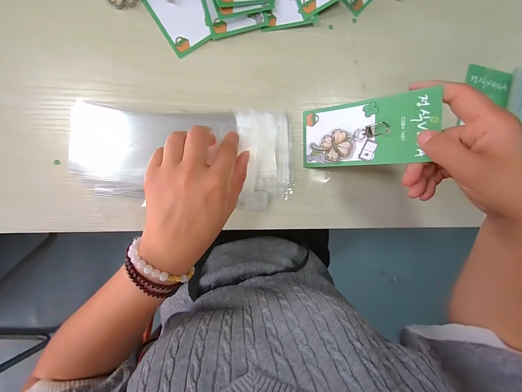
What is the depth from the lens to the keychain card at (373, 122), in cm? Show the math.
Edges: (303, 130), (442, 123)
Physical size across the view ≈ 14.3 cm
Size in pixels = sqrt((442 - 303)^2 + (130 - 123)^2) = 139 px
Focal length ≈ 240 px
Depth = focal length * physical size / size in pixels = 240 * 14.3 / 139 = 24.7 cm
